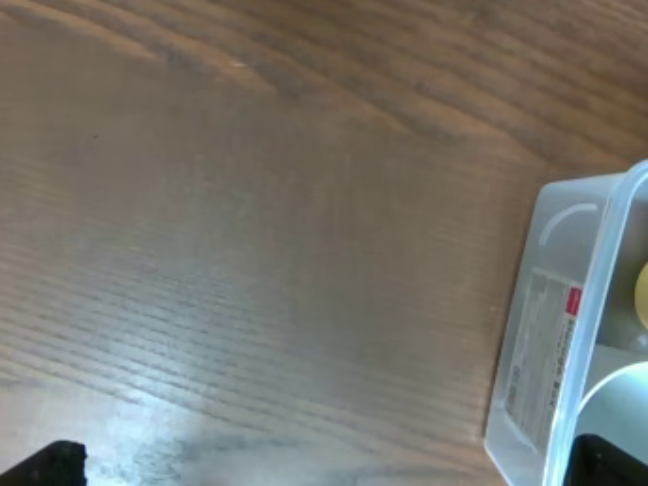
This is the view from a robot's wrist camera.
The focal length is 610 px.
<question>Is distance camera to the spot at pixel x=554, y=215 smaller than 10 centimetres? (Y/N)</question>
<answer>N</answer>
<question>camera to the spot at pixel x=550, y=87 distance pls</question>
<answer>Roughly 34.0 centimetres.</answer>
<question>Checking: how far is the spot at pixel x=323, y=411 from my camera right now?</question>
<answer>It's 34.4 centimetres away.</answer>
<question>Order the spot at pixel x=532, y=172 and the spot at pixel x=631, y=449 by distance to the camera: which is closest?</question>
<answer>The spot at pixel x=631, y=449 sits closer.</answer>
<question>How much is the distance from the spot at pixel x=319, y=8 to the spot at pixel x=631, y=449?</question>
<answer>Roughly 26.7 centimetres in a straight line.</answer>
